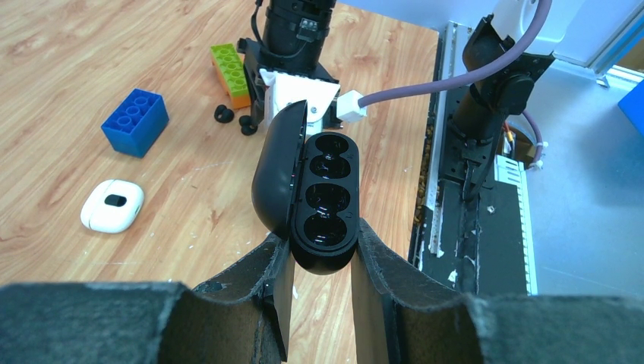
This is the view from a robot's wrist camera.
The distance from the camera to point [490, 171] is 16.7in.
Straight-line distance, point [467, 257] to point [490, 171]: 5.3in.
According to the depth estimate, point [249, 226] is 13.3in from the camera.
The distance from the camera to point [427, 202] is 15.4in.
